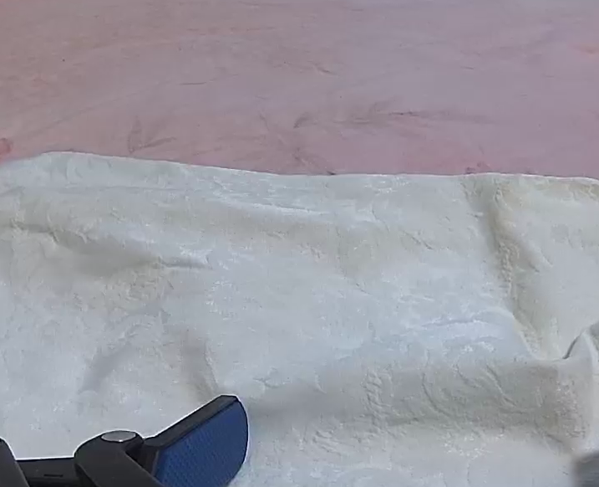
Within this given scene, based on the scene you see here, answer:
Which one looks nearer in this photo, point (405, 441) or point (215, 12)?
point (405, 441)

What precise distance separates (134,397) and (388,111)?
0.227 m

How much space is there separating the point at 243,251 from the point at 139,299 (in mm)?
40

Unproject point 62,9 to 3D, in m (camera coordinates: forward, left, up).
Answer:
(0.508, 0.222, 0.205)

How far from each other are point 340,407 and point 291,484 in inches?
1.00

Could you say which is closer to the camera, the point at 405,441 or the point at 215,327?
the point at 405,441

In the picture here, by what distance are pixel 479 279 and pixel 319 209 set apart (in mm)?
65

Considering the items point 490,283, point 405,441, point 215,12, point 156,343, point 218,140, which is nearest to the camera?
point 405,441

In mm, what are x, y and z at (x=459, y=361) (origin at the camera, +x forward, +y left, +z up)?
(160, -42, -31)

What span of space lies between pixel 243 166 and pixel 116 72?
0.153 meters

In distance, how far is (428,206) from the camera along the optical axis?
0.233 m

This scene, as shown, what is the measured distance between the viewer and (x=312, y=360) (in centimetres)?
17.0

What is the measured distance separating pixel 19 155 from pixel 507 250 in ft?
0.754

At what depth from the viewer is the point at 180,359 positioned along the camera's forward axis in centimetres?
17.0

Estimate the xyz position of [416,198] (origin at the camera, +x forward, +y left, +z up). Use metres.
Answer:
(0.236, -0.044, 0.017)

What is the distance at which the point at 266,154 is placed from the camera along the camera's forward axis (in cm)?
29.0

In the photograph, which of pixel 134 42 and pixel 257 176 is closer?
pixel 257 176

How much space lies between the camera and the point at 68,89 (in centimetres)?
35.6

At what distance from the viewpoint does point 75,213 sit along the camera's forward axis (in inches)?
8.38

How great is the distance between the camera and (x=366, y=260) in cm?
20.9

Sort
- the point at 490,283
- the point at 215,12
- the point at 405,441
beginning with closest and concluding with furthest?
the point at 405,441, the point at 490,283, the point at 215,12

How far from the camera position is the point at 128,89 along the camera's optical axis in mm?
353

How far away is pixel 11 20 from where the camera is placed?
488 millimetres
